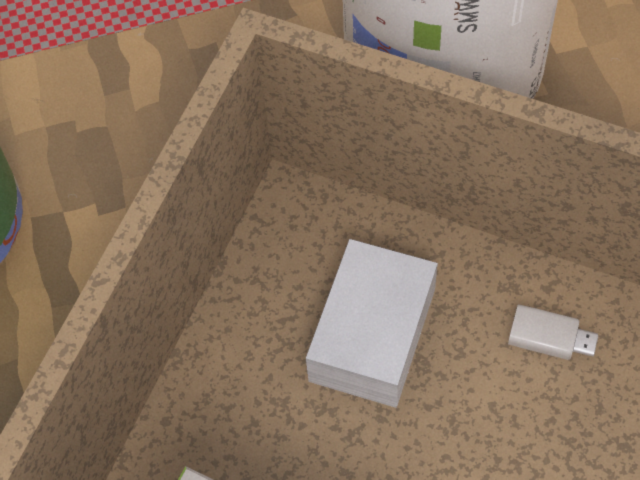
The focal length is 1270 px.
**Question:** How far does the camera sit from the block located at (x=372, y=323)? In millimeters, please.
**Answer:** 402 mm

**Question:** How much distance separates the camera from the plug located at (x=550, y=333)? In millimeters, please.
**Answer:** 411 mm

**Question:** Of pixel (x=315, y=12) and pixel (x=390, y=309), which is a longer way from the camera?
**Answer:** pixel (x=315, y=12)

